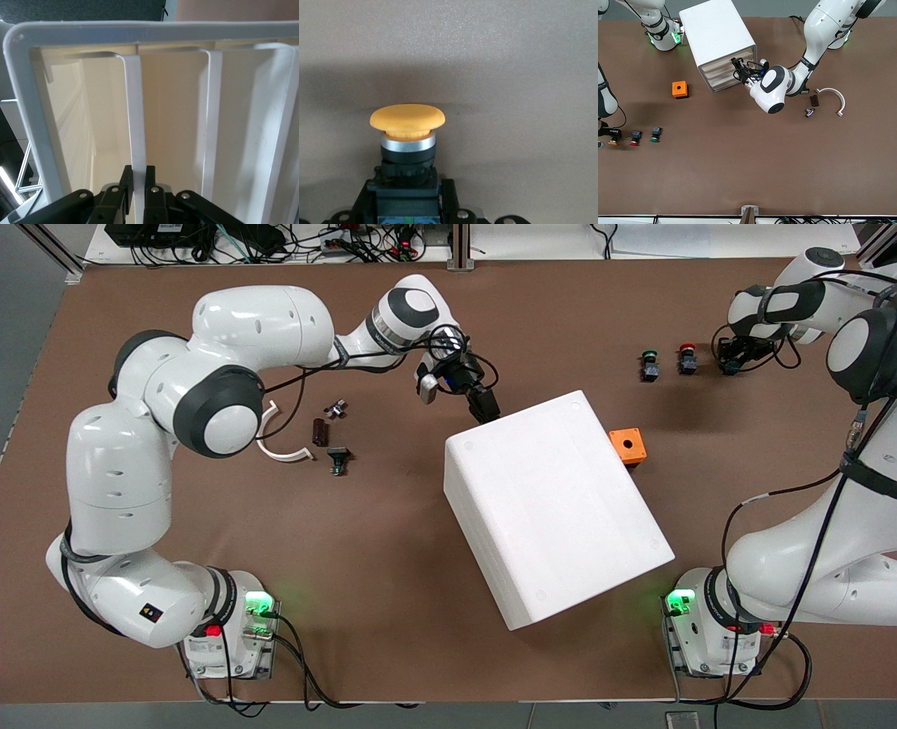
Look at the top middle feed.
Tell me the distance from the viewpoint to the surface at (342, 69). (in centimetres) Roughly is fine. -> 15 cm
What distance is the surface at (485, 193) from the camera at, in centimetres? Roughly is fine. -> 18 cm
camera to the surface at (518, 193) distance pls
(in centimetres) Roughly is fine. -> 18 cm
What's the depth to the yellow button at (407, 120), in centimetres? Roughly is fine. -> 14 cm
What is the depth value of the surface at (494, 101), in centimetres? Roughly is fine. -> 16 cm
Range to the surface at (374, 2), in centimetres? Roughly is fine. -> 14 cm
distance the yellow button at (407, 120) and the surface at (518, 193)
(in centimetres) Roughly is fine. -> 9 cm
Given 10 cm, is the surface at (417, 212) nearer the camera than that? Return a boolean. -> false
